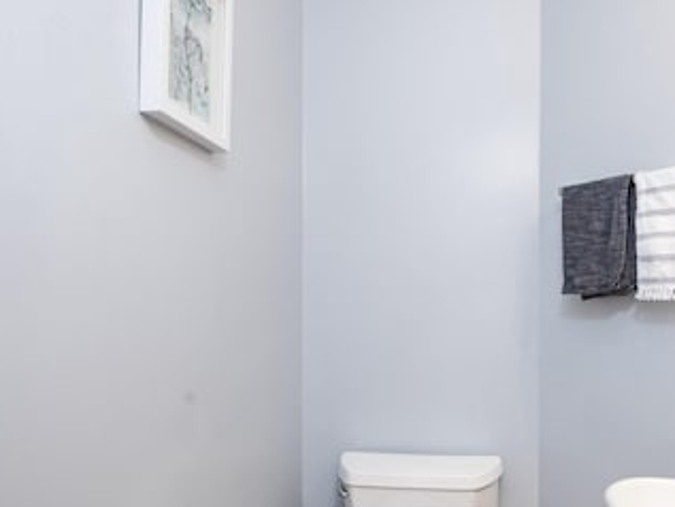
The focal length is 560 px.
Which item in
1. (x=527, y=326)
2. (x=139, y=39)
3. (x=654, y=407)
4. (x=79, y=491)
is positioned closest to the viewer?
(x=79, y=491)

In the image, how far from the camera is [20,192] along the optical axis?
29.5 inches

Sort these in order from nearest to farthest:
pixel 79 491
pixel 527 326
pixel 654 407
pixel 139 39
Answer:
pixel 79 491 < pixel 139 39 < pixel 654 407 < pixel 527 326

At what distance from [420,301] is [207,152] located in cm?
82

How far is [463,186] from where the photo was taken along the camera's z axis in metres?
1.76

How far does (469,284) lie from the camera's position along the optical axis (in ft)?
5.65

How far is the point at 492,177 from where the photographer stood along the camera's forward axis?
174 cm

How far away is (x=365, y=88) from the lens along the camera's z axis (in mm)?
1878

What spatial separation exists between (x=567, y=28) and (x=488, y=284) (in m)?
0.78

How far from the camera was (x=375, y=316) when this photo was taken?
5.87ft

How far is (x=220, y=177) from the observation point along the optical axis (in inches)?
51.2

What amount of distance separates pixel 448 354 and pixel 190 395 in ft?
2.88

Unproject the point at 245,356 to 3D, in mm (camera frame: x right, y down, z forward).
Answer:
(-216, 259, 1391)

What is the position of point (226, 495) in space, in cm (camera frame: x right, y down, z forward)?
(-24, 55, 125)

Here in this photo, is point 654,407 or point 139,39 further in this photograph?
point 654,407

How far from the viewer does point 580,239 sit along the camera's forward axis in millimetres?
1463

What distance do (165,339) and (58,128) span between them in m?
0.39

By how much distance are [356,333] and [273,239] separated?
0.42 meters

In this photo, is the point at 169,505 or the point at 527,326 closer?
the point at 169,505

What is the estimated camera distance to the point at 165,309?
3.43 ft

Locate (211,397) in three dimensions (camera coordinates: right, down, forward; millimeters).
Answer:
(-260, 310, 1203)

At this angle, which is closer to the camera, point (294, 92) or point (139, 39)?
point (139, 39)

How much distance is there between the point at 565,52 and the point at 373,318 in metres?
0.98
